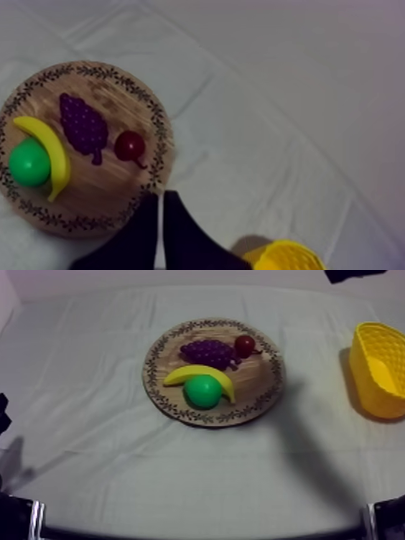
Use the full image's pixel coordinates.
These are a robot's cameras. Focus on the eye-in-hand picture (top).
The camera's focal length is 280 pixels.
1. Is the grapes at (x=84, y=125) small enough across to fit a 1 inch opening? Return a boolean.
False
